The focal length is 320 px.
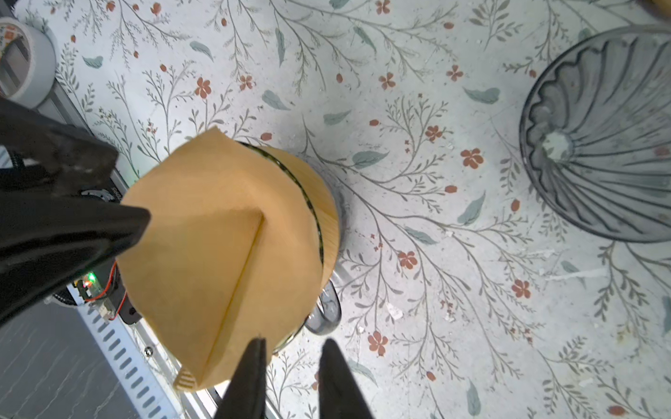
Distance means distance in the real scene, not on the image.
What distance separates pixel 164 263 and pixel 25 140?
0.286ft

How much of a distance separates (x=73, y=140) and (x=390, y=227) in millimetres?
244

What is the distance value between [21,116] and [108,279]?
0.304 metres

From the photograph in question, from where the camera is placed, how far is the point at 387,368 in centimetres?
30.3

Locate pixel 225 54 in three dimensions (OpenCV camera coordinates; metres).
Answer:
(-0.110, -0.144, 0.293)

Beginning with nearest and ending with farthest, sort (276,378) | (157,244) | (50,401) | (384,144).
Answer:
(157,244), (384,144), (276,378), (50,401)

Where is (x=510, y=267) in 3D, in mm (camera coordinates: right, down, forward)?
(139, 42, 286)

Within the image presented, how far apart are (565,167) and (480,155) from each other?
60mm

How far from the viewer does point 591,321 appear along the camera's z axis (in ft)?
0.933

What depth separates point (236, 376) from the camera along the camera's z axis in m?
0.079

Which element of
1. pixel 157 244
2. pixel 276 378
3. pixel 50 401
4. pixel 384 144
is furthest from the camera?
pixel 50 401

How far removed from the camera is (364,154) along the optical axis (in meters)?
0.289

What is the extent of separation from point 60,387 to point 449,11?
53.4 centimetres

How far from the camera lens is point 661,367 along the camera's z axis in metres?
0.283

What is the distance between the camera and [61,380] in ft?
1.104

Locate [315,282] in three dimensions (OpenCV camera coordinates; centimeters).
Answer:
(-1.0, 2.8, 13.8)

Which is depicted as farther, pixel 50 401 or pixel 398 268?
pixel 50 401

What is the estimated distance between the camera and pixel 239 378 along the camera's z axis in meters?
0.078

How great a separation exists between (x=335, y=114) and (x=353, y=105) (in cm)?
1.7

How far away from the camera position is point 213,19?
0.954ft

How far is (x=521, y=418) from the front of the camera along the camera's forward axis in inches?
11.62

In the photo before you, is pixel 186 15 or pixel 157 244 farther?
pixel 186 15
